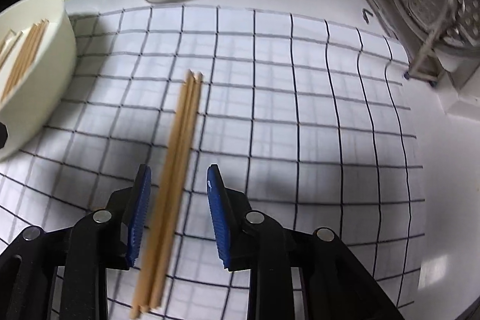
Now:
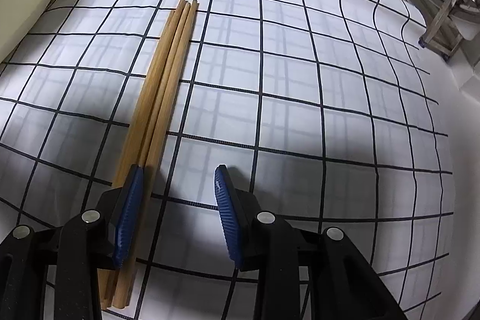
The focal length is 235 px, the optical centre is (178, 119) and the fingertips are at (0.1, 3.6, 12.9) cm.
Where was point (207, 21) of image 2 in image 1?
[210, 94]
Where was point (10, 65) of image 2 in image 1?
[49, 128]
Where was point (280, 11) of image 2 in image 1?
[271, 74]
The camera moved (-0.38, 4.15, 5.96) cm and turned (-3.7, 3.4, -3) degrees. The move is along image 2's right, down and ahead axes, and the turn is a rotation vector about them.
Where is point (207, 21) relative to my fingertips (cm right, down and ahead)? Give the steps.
Same point in image 1: (210, 94)
Lens distortion: too large to triangulate
Depth ≈ 18.7 cm
Right of the camera ≈ 2.5 cm
Down from the camera ≈ -8.4 cm
From the fingertips = (right, down, depth) − fingertips = (2.5, -8.4, 18.7) − (0.1, 3.6, 12.9) = (2.4, -12.0, 5.8) cm
Between the fingers? no
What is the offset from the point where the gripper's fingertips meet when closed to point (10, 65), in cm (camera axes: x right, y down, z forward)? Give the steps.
Same point in image 1: (49, 128)
Lens distortion: too large to triangulate
Depth ≈ 18.7 cm
Right of the camera ≈ -16.9 cm
Down from the camera ≈ -5.4 cm
From the fingertips = (right, down, depth) − fingertips = (-16.9, -5.4, 18.7) − (0.1, 3.6, 12.9) = (-17.0, -9.0, 5.8) cm
Between the fingers? no
